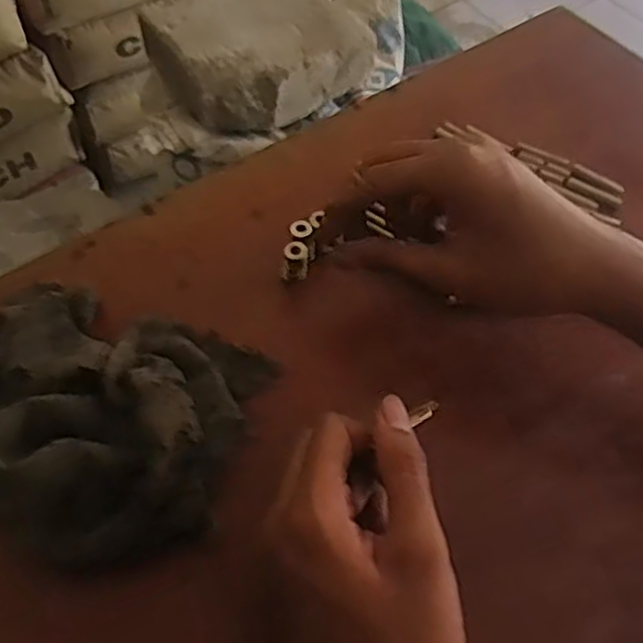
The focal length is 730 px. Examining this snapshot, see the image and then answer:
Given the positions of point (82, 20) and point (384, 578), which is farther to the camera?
point (82, 20)

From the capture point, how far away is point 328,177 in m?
0.492

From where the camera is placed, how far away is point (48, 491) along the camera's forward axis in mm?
346

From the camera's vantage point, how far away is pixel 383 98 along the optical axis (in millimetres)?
541

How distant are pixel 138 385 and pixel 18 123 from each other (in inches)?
32.11

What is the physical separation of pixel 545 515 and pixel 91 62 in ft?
3.077

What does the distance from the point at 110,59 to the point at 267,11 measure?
37.3 centimetres

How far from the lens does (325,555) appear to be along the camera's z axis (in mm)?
298

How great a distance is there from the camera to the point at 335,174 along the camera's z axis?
0.493 m

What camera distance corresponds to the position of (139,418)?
355 millimetres

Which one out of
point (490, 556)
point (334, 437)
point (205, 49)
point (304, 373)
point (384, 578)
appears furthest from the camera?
point (205, 49)

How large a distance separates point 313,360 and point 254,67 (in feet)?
1.428

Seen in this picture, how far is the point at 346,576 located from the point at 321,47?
616 millimetres

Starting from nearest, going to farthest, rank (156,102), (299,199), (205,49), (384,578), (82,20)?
(384,578)
(299,199)
(205,49)
(156,102)
(82,20)

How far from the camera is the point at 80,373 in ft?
1.198

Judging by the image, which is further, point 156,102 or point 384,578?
point 156,102

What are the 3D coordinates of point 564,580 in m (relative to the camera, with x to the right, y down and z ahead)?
(0.117, 0.124, 0.371)

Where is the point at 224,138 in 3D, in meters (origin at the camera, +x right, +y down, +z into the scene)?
(-0.107, -0.204, 0.789)

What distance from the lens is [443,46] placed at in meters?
1.590

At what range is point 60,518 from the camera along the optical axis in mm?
348

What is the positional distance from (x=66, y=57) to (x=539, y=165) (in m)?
0.791

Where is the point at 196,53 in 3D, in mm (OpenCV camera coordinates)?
(-135, -291, 761)

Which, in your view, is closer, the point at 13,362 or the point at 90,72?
the point at 13,362
